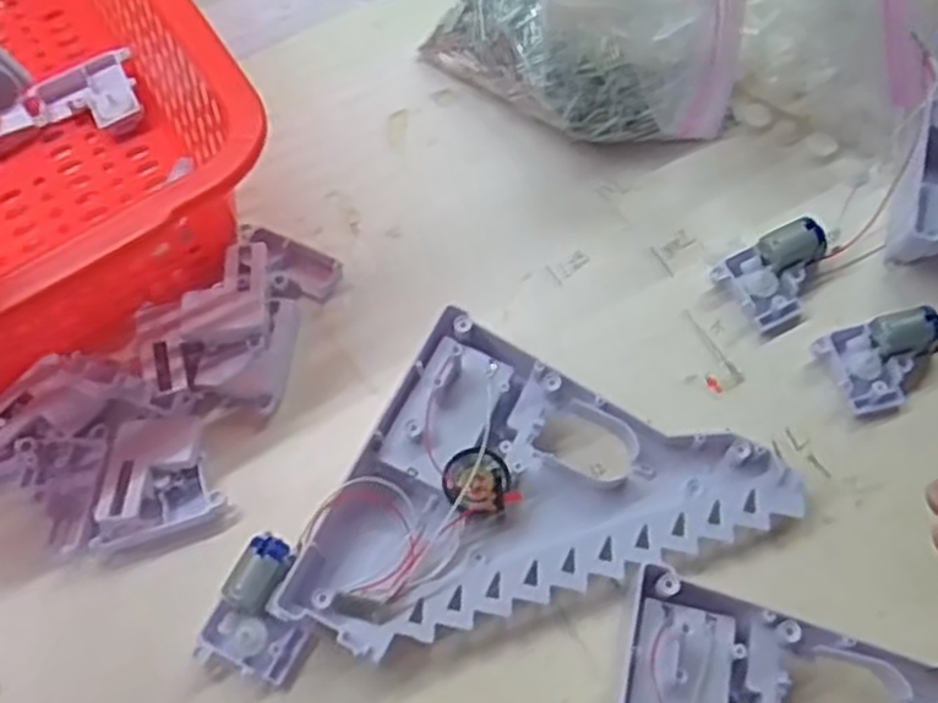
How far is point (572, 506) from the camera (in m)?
0.33
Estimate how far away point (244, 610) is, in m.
0.33
